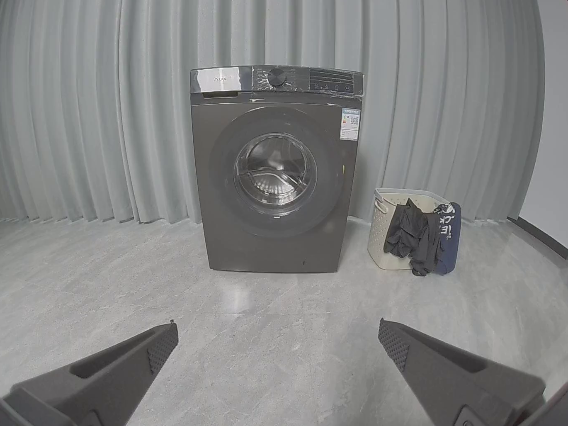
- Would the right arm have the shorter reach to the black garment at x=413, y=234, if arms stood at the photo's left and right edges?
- yes
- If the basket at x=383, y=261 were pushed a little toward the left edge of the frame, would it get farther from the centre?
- no
